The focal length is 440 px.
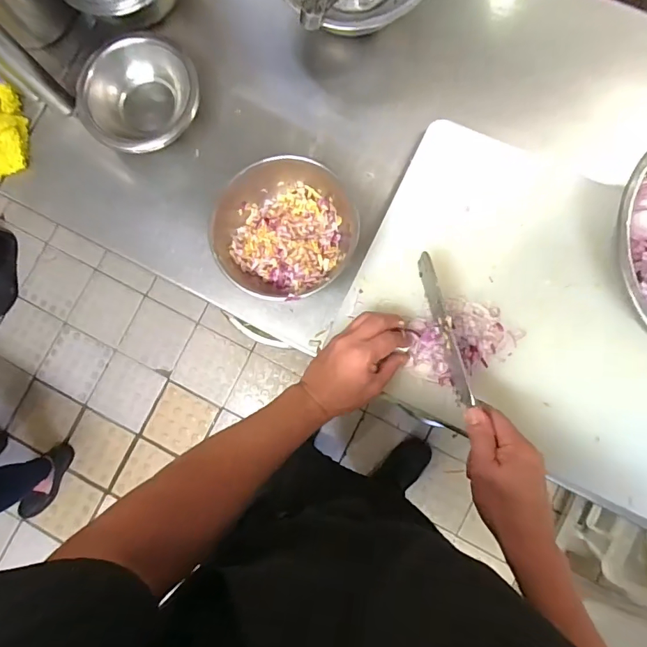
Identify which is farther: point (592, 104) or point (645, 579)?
point (645, 579)

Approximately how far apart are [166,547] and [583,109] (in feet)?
2.230

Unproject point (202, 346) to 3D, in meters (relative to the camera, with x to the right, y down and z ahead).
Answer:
(-0.385, 0.072, 1.389)

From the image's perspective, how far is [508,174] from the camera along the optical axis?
1.804ft

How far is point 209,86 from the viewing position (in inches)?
23.58

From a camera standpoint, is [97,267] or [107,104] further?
[97,267]

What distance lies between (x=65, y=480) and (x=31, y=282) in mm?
641

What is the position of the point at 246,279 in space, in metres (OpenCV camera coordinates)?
(-0.095, -0.054, 0.539)

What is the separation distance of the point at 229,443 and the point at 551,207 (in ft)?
1.554

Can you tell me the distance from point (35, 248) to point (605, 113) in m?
1.590

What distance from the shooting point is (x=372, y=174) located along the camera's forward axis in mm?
575

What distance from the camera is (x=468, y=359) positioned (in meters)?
0.514

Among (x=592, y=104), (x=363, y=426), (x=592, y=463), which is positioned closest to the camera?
(x=592, y=463)

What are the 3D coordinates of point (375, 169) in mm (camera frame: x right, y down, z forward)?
(69, -204, 578)

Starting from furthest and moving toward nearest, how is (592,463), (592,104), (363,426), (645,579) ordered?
(363,426) → (645,579) → (592,104) → (592,463)

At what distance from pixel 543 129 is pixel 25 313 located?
155.2 centimetres

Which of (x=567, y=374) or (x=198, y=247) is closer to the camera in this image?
(x=567, y=374)

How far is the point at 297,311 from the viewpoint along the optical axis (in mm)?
564

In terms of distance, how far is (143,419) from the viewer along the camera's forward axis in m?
1.366

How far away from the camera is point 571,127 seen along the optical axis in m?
0.566

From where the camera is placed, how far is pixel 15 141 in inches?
23.39

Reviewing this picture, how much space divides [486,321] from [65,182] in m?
0.588

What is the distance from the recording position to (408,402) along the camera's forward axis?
533mm
